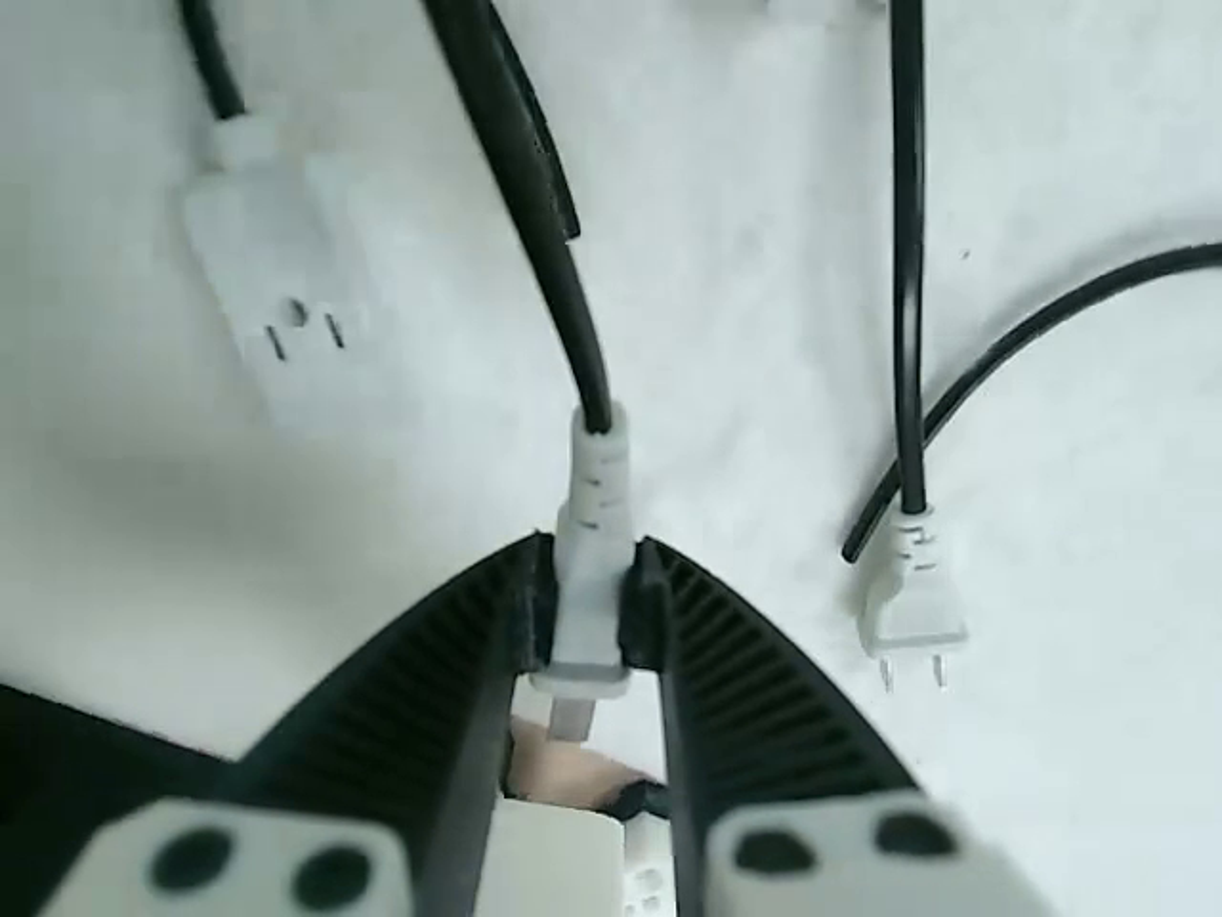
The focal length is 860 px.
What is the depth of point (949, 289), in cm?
16.4
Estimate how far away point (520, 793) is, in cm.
24.8
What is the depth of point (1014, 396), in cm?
17.5
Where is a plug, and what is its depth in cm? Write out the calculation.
Pixel: (913, 616)
Edge pixels: (864, 614), (955, 591)
Size in the image = √((955 - 864)² + (614 - 591)²) = 94 px
Actual size ≈ 2.0 cm
Distance = focal length × actual size / size in the image = 860 × 2.0 / 94 = 18.3 cm
